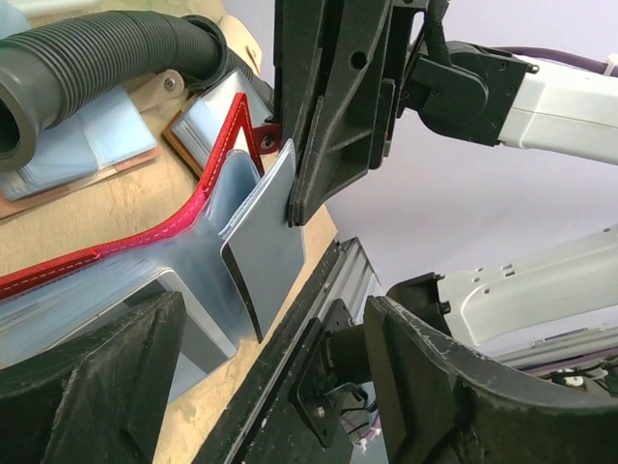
The card holder at pixel column 72, row 261 appears at a camera distance of 12.2cm.
Pixel column 575, row 121 appears at a camera distance of 29.3cm.
Pixel column 573, row 39 appears at a camera distance of 55.5cm.
Pixel column 519, row 337 appears at a camera distance of 72.2cm.
Pixel column 345, row 40 appears at a camera distance of 19.3cm.
Pixel column 126, row 185 appears at a camera distance of 31.2cm.
